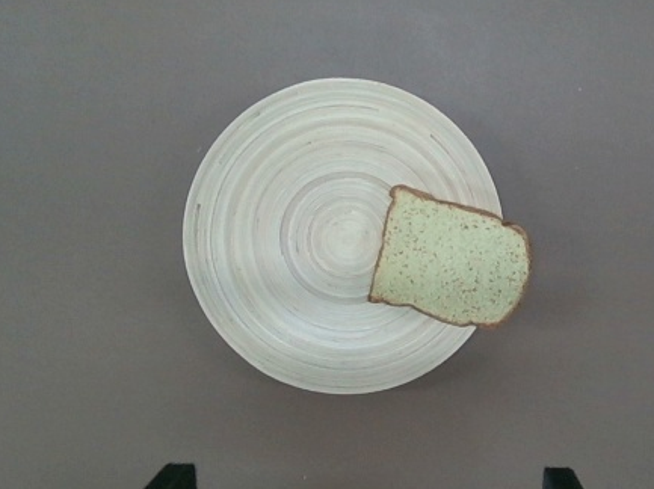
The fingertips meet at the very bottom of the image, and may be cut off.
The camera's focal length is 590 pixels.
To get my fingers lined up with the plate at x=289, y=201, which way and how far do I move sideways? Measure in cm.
left: 10.7
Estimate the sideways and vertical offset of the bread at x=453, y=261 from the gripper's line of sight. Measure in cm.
right: 5.0 / up: 2.5
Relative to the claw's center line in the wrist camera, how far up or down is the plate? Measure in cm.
up: 8.0
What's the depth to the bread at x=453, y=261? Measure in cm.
54.1
